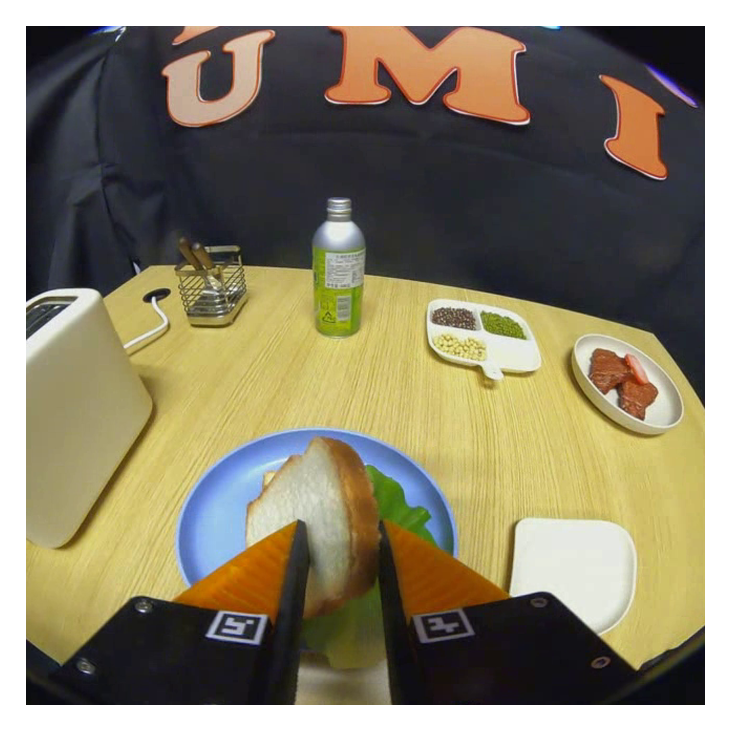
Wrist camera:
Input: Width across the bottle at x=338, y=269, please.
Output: 6.2 cm
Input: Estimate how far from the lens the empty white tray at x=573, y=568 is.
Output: 20.1 cm
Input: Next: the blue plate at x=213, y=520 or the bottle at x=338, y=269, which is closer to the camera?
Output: the blue plate
